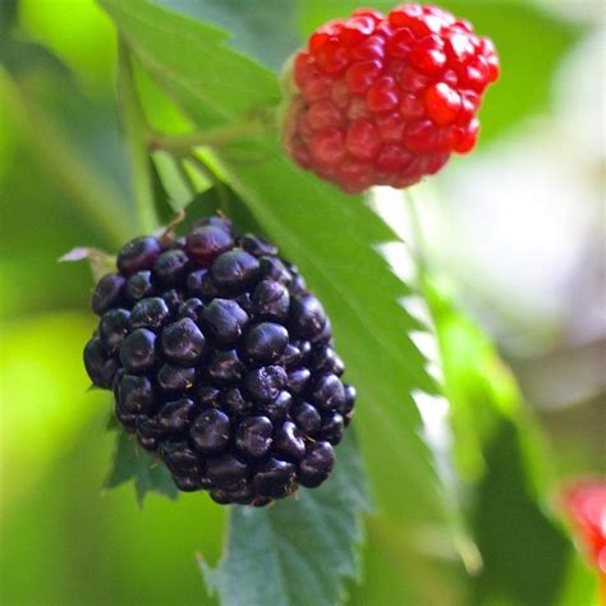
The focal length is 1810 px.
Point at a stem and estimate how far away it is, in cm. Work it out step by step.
Location: (136, 141)
Edges: (120, 38), (148, 233)
Apparent size = sqrt((148 - 120)**2 + (233 - 38)**2) = 197 px
Physical size ~ 1.7 cm
Depth = focal length * physical size / apparent size = 1810 * 1.7 / 197 = 15.6 cm
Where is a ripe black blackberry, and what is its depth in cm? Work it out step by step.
Location: (220, 365)
Edges: (136, 239), (307, 485)
Apparent size = sqrt((307 - 136)**2 + (485 - 239)**2) = 300 px
Physical size ~ 2.2 cm
Depth = focal length * physical size / apparent size = 1810 * 2.2 / 300 = 13.3 cm
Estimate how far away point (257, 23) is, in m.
0.167
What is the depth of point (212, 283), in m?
0.135
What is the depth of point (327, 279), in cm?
15.2
